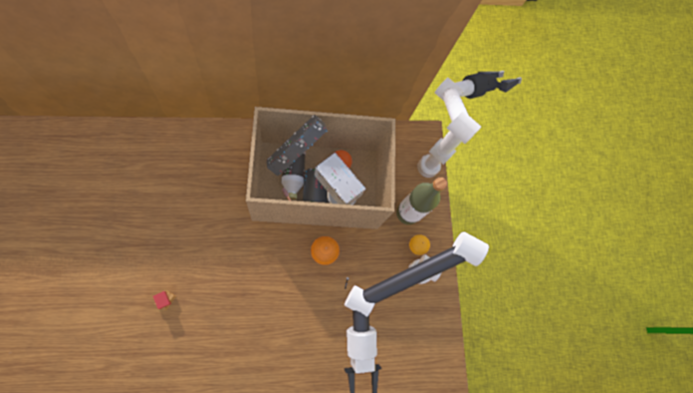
the spot at pixel 264,220 to the box at 339,181 straight line = 27 cm
the spot at pixel 369,196 z-depth = 140 cm
distance camera to the box at 339,181 = 123 cm
the spot at pixel 373,168 distance from viewpoint = 143 cm
the spot at pixel 347,325 depth estimate = 129 cm
camera-to-bottle at 294,177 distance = 132 cm
the spot at pixel 264,220/the spot at pixel 285,204 farther from lens = the spot at pixel 264,220
